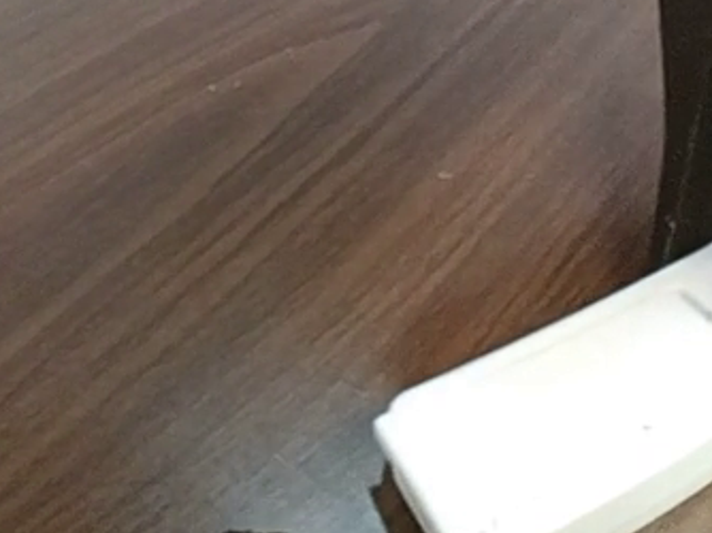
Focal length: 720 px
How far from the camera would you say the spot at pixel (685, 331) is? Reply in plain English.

The camera's distance to the spot at pixel (685, 331) comes out to 11.7 cm.

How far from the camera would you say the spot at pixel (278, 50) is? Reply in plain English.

The camera's distance to the spot at pixel (278, 50) comes out to 20.6 cm.

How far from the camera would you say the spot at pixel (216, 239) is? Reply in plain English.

The camera's distance to the spot at pixel (216, 239) comes out to 16.2 cm.

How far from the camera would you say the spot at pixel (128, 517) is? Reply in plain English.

The camera's distance to the spot at pixel (128, 517) comes out to 12.3 cm.

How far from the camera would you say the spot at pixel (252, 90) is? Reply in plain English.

The camera's distance to the spot at pixel (252, 90) comes out to 19.4 cm.

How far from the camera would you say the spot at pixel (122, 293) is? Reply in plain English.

The camera's distance to the spot at pixel (122, 293) comes out to 15.3 cm.

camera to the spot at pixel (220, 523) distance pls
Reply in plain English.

The distance from the camera to the spot at pixel (220, 523) is 12.3 cm.

